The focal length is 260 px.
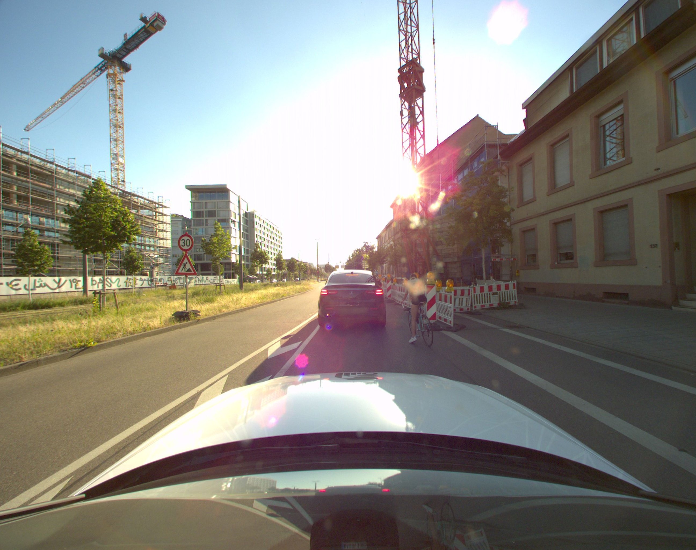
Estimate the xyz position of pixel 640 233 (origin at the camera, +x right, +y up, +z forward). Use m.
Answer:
(9.84, 1.34, 8.90)

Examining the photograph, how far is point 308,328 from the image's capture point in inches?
304

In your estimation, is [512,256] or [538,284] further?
[512,256]

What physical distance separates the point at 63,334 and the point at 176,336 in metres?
2.69

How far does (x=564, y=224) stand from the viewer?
12.2 m

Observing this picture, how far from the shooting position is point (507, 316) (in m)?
9.11

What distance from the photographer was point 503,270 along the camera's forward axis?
16679 millimetres

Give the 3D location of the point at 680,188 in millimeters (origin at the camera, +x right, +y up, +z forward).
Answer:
(9893, 2530, 7867)

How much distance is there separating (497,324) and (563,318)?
2053 mm

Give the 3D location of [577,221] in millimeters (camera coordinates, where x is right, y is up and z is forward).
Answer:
(9731, 2206, 11265)

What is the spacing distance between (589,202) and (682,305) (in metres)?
4.73

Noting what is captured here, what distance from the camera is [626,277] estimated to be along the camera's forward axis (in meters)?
9.41

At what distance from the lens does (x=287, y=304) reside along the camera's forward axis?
1404 centimetres

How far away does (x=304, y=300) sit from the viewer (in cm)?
1652

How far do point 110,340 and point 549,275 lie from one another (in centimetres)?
1685

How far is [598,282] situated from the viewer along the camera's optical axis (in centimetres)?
1048

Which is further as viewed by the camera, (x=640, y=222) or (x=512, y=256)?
(x=512, y=256)

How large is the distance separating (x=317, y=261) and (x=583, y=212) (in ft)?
217

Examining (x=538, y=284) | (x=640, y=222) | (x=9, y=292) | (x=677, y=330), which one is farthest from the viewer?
(x=9, y=292)

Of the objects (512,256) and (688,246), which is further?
(512,256)

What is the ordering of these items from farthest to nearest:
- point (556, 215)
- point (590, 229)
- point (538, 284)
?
point (538, 284) → point (556, 215) → point (590, 229)

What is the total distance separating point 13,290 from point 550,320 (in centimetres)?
5084

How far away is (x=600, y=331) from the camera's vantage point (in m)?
6.40
